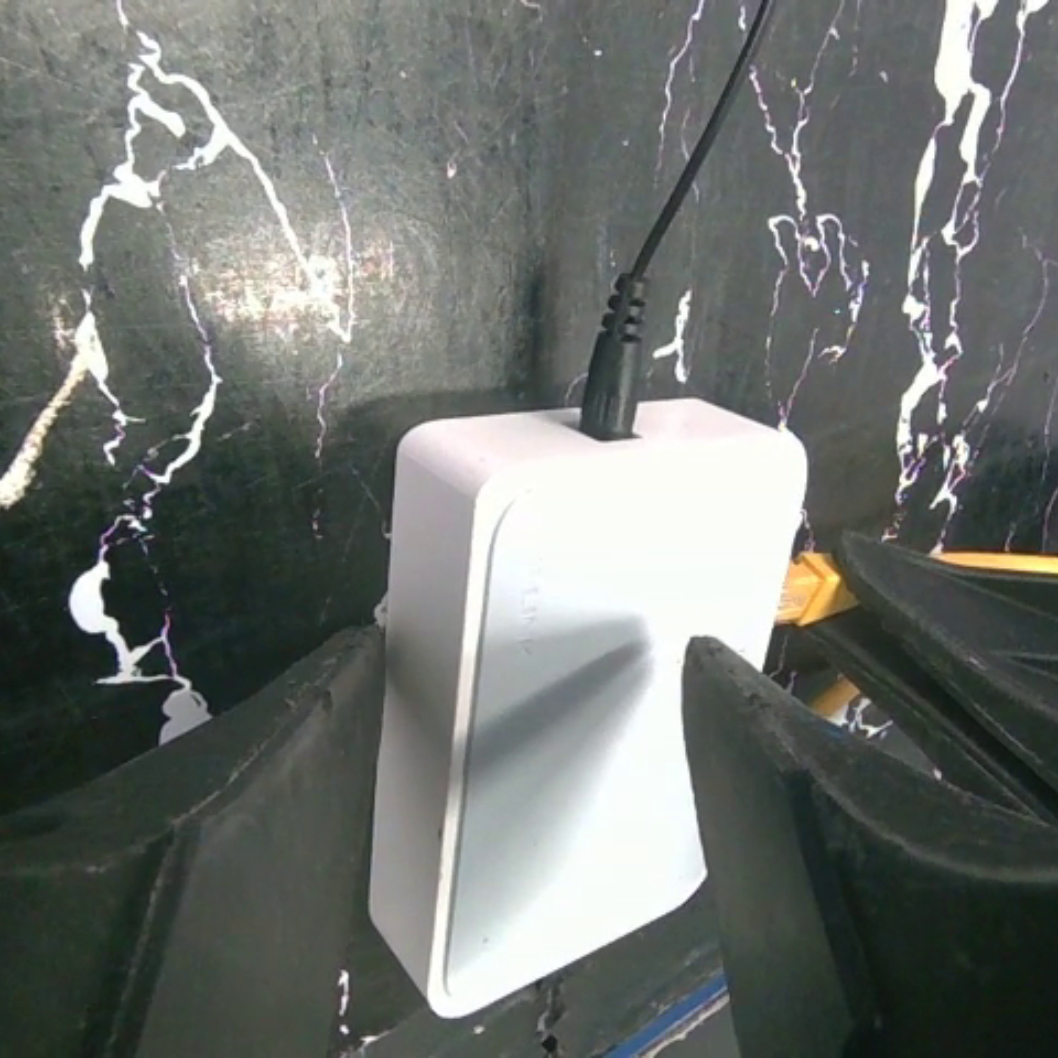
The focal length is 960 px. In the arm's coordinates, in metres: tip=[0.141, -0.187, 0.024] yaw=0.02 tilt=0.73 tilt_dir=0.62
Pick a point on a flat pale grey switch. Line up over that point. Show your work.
Flat pale grey switch: pixel (574, 682)
Going straight down, the gripper lands at: (527, 651)
Offset right in the image ~ 0.004 m
Offset up in the image ~ -0.003 m
Image right, in the arm's axes = (cos(yaw), sin(yaw)) = (cos(0.02), sin(0.02)) = (1.000, 0.020)
Image up, in the arm's axes = (-sin(yaw), cos(yaw)) = (-0.020, 1.000)
Move = offset right * image right + offset up * image up = 0.004 * (1.000, 0.020) + (-0.003) * (-0.020, 1.000) = (0.004, -0.003) m
Goal = tip + move = (0.141, -0.187) + (0.004, -0.003) = (0.145, -0.190) m
Length of the move = sqrt(0.004**2 + (-0.003)**2) = 0.005 m
Lined up to begin with (within 0.02 m)? 0.005 < 0.02, so yes
